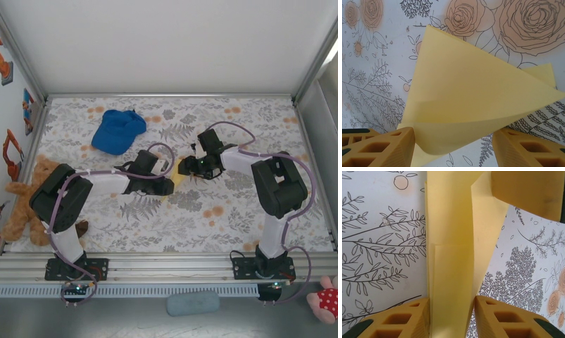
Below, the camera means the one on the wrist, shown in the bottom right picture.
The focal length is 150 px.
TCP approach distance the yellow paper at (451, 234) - 0.8 inches
